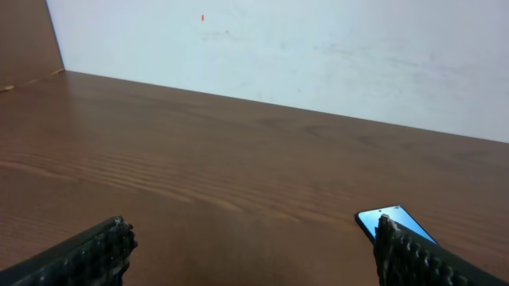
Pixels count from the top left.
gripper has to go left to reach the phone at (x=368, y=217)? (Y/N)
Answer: N
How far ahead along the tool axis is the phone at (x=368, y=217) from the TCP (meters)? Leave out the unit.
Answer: 0.180
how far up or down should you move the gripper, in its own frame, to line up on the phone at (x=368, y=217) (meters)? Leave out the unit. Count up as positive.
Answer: -0.155
